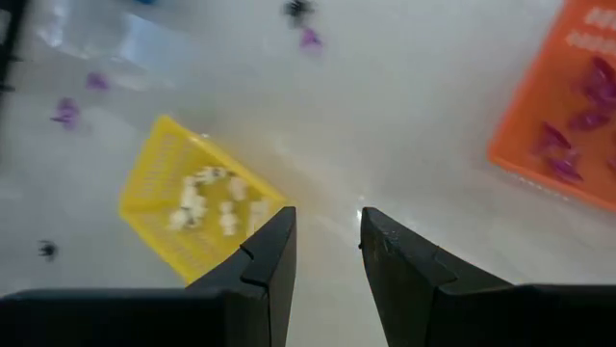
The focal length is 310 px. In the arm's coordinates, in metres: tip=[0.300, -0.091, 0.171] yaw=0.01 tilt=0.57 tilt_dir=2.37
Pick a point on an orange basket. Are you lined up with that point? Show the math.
Orange basket: at (568, 115)
Spot straight below the gripper: (403, 199)
Offset right in the image ≈ 0.115 m
Offset up in the image ≈ 0.063 m
Image right, in the arm's axes = (cos(yaw), sin(yaw)) = (cos(0.01), sin(0.01)) = (1.000, 0.010)
Image up, in the arm's axes = (-sin(yaw), cos(yaw)) = (-0.010, 1.000)
Move = offset right × image right + offset up × image up = 0.115 × (1.000, 0.010) + 0.063 × (-0.010, 1.000) = (0.114, 0.064) m
New position = tip + move = (0.300, -0.091) + (0.114, 0.064) = (0.414, -0.027) m
Length of the move = √(0.114² + 0.064²) = 0.131 m
Lined up (within 0.02 m)? 0.131 ≥ 0.02, so no
